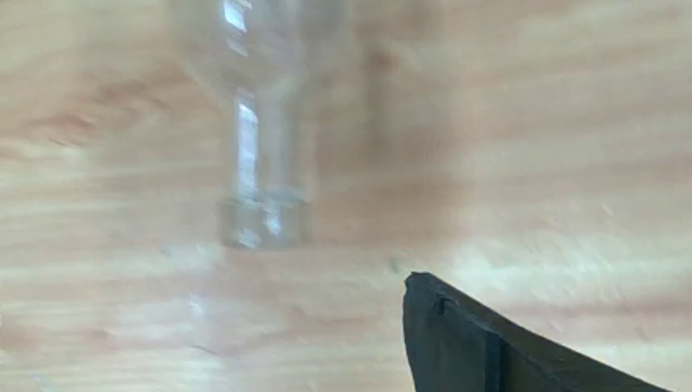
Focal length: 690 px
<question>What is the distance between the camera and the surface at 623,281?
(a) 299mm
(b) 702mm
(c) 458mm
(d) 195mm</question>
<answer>a</answer>
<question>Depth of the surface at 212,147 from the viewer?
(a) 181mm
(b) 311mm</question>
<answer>b</answer>
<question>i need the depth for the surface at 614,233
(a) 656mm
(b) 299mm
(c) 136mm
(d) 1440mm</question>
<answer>b</answer>
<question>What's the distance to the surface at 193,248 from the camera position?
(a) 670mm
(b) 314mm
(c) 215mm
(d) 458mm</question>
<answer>b</answer>
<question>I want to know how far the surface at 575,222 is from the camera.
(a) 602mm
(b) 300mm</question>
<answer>b</answer>
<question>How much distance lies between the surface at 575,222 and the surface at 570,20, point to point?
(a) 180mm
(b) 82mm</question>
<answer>b</answer>
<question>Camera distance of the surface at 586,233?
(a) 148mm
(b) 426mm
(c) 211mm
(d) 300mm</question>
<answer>d</answer>
